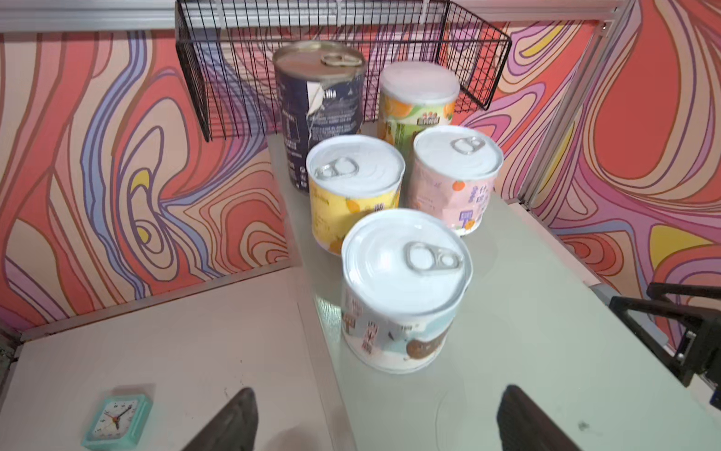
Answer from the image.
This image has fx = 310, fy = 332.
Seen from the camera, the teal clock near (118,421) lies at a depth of 46.2cm.
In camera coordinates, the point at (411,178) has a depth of 27.1cm.
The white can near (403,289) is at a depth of 16.4cm.
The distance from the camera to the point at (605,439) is 16.8cm.
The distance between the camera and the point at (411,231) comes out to 19.1cm.
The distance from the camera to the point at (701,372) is 22.4cm.
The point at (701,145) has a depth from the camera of 52.2cm.
